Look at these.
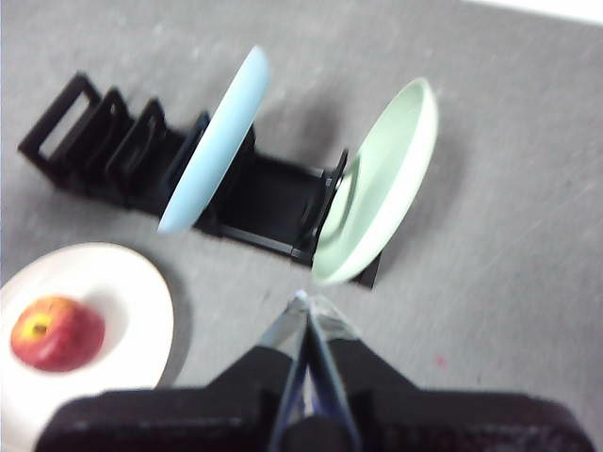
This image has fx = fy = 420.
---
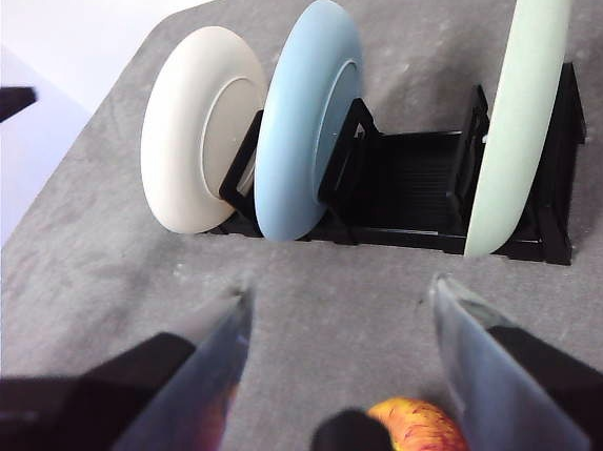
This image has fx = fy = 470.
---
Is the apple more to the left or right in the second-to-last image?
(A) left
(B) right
A

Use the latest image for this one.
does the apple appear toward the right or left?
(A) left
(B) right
B

